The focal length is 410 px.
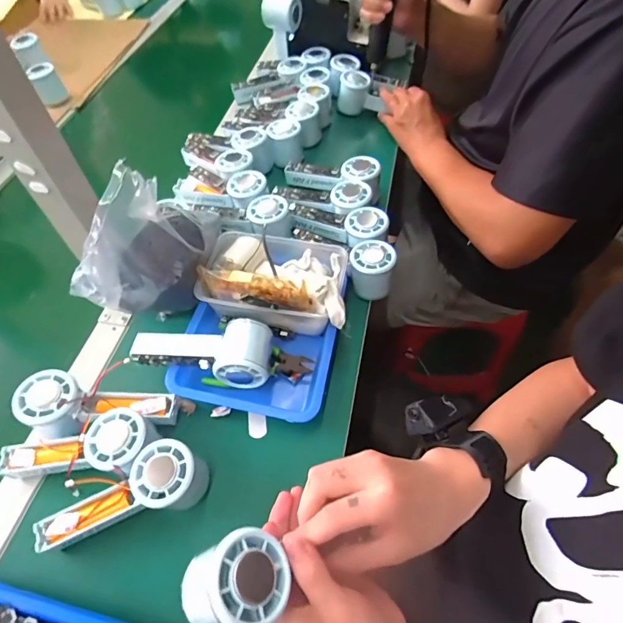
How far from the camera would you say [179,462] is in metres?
0.377

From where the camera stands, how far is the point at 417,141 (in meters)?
0.711

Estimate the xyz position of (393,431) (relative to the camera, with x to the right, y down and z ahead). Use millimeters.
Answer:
(125, 184, 632)

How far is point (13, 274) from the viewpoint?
76.5 centimetres

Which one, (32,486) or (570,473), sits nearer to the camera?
(570,473)

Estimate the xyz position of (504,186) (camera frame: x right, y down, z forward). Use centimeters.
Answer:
(25.8, -16.7, 55.3)

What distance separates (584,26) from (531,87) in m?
0.073

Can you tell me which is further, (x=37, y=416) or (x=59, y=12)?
(x=59, y=12)

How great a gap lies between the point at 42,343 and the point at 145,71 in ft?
4.082

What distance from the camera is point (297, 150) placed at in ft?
2.274

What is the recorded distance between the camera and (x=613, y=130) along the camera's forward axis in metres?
0.492

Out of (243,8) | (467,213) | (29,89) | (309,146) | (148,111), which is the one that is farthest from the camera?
(148,111)

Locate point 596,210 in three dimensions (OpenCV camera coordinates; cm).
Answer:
(43.0, -15.3, 62.4)

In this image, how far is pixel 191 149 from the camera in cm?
68.0

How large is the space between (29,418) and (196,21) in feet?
5.065

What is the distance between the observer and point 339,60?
79.8 cm

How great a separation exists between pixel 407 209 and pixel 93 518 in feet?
2.473

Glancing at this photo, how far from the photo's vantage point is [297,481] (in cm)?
43.7

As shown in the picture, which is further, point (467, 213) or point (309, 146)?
point (309, 146)

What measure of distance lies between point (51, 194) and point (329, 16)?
67.0cm

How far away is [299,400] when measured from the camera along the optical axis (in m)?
0.467

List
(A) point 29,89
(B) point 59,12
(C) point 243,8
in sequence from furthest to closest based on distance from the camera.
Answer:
(C) point 243,8
(B) point 59,12
(A) point 29,89

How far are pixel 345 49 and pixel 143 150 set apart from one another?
1.240m
